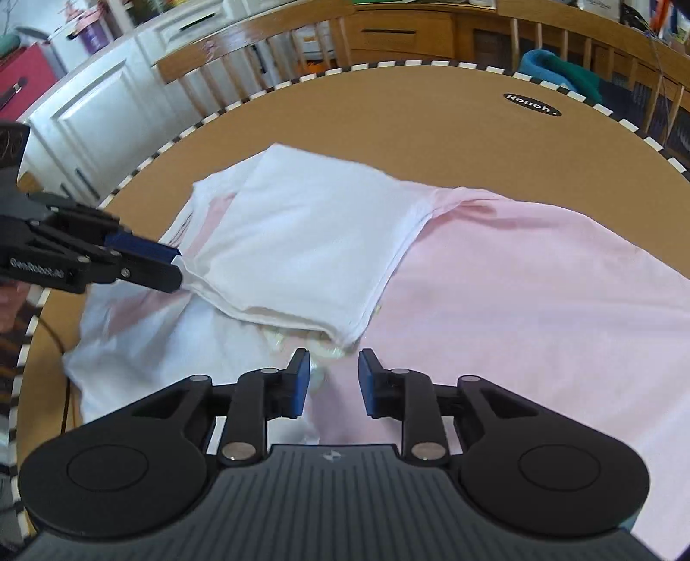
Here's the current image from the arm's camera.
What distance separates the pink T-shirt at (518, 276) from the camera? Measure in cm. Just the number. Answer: 19.2
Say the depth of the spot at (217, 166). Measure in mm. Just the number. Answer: 362
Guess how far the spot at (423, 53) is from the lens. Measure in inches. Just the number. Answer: 26.5
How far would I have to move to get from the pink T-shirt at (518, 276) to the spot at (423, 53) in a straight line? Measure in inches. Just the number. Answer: 30.6
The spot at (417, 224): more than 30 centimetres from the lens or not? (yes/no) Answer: no
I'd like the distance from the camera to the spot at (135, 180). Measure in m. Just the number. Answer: 0.418
